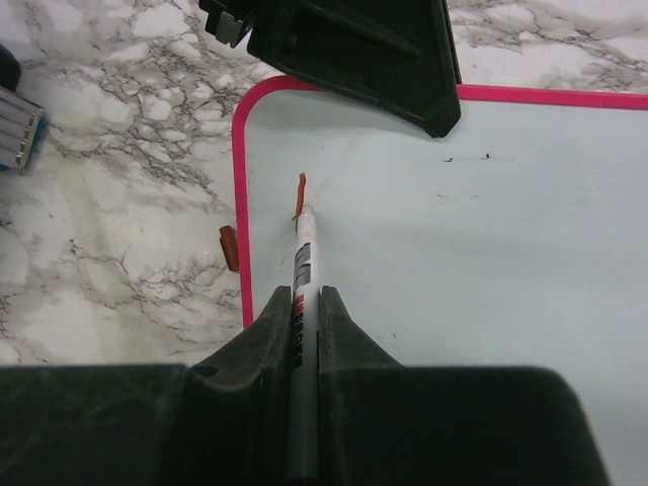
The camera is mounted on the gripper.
Of the pair the point at [442, 421] and the point at [484, 172], the one farther out is the point at [484, 172].
Ranking the point at [389, 319] and the point at [21, 114] by depth, the farther comes out as the point at [21, 114].
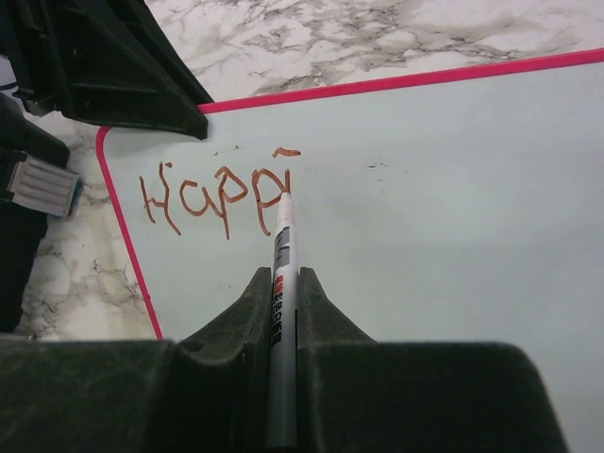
Of the pair the point at [550, 192] and the point at [118, 148], the one farther out is the point at [118, 148].
Ranking the point at [141, 250] and the point at [536, 51] by depth, the farther comes out as the point at [536, 51].
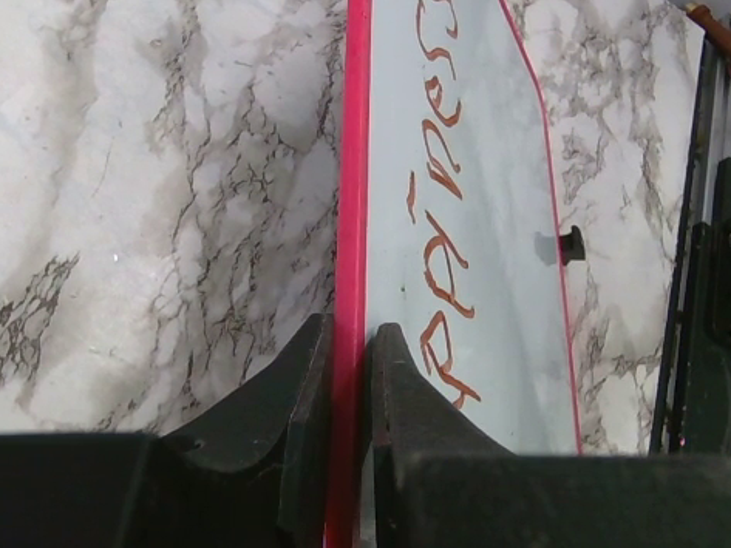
Of the pair the point at [360, 408] and the point at [371, 10], the one farther out is the point at [371, 10].
Ranking the point at [351, 105] and the point at [377, 346] by depth, the farther comes out as the point at [351, 105].
